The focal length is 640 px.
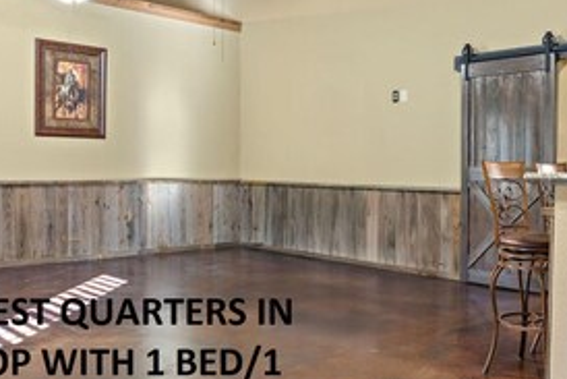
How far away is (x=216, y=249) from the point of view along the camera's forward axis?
8.57m

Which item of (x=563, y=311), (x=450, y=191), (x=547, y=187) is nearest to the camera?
(x=563, y=311)

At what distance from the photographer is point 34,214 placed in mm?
7419

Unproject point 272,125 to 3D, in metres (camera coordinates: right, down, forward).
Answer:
(-0.12, -0.84, 8.31)

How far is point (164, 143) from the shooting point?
27.3 feet

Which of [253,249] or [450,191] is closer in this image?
[450,191]

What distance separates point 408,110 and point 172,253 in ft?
11.6

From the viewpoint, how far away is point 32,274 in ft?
22.4

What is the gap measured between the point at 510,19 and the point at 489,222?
1867 mm

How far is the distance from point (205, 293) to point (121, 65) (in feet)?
11.4

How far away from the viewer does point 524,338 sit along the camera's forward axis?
3853 mm

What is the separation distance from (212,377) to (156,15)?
5.68m

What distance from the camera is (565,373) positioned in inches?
121

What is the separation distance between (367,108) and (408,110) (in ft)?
1.88

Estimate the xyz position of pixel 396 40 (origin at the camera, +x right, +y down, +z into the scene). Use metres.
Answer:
(1.20, -1.57, 6.57)

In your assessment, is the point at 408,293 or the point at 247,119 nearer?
the point at 408,293

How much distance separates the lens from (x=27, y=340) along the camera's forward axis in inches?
174

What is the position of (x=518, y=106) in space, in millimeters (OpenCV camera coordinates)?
(2109, -742, 5522)

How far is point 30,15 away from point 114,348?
4.56 metres

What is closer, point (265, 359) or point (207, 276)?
point (265, 359)

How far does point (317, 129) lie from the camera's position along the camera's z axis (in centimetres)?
760

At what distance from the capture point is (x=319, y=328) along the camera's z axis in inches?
181

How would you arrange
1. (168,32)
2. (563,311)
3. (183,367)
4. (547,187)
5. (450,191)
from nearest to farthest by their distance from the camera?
1. (563,311)
2. (183,367)
3. (547,187)
4. (450,191)
5. (168,32)
